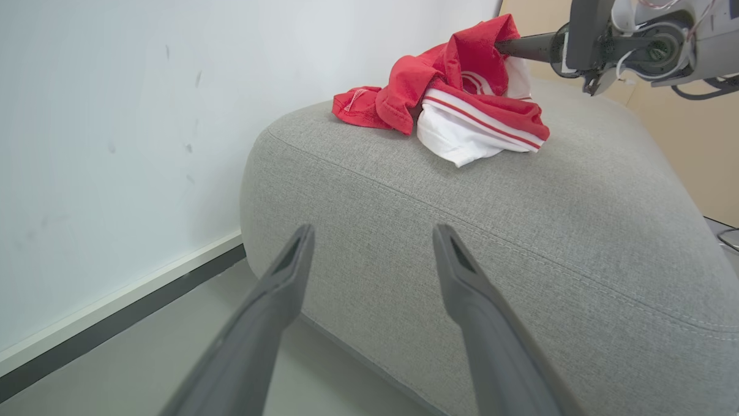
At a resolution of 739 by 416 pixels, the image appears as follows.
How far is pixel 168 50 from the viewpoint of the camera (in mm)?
365

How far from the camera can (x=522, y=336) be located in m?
0.070

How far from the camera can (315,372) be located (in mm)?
429

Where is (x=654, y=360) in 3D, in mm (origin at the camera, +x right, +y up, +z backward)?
(210, -112, -197)

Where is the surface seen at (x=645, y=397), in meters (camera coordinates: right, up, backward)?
(0.207, -0.142, -0.198)

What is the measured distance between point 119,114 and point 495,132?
1.417ft

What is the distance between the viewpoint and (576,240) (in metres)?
0.237

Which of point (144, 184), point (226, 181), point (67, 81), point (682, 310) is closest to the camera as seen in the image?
point (682, 310)

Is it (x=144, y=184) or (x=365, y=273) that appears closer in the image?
(x=365, y=273)

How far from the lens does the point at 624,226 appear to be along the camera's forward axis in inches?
9.64

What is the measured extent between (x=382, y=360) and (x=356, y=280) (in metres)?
0.108

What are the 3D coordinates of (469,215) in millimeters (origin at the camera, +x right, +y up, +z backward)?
(89, -7, -259)

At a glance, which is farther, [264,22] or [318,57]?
[318,57]

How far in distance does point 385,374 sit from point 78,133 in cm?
45.3

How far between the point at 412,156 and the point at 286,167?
0.142 meters

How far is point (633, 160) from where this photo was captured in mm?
349

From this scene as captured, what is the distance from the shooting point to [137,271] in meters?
0.428

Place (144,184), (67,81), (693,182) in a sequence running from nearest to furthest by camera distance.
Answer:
(67,81) → (144,184) → (693,182)

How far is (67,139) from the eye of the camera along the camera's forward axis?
312 millimetres

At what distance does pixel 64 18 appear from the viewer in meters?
0.276

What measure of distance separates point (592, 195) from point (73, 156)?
55.2 cm

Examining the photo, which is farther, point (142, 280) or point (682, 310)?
point (142, 280)

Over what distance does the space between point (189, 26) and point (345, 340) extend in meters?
0.445
